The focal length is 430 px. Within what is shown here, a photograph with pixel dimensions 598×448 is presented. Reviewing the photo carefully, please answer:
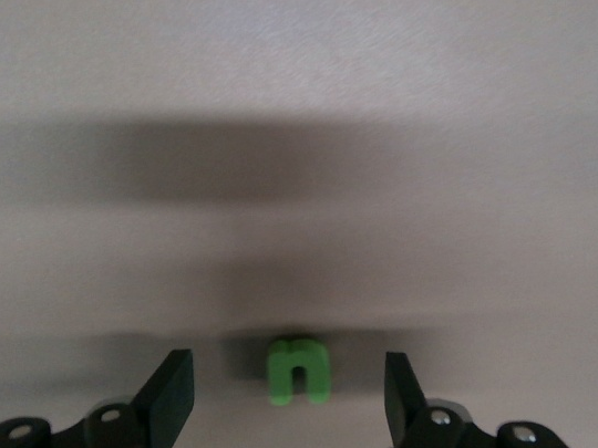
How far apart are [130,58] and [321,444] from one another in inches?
6.56

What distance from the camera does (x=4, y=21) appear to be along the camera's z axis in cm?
14.1

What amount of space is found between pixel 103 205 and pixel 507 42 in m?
0.154

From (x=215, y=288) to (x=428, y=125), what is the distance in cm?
9.9

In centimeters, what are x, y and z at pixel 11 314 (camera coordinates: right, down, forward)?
(-10.7, 3.4, 16.5)

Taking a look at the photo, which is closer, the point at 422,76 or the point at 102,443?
the point at 102,443

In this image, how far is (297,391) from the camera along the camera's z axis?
175 millimetres

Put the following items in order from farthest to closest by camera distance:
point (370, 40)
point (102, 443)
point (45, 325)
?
point (45, 325) > point (370, 40) > point (102, 443)

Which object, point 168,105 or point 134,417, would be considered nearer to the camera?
point 134,417

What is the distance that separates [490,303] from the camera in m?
0.168

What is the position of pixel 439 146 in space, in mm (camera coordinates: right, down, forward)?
(51, -28, 153)

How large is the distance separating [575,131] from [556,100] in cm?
1.4

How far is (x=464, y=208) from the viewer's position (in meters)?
0.158

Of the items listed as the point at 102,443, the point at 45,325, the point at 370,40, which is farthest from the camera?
the point at 45,325

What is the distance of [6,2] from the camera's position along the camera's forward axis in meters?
0.140

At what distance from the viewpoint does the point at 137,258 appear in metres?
0.160

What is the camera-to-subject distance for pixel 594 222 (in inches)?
6.33

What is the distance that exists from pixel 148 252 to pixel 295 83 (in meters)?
0.081

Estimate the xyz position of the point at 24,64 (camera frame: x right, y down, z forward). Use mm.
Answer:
(-91, -53, 144)

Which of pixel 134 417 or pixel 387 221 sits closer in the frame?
pixel 134 417

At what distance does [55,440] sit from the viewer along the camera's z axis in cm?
11.2

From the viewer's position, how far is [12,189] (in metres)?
0.154

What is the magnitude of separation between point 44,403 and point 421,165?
6.78 inches
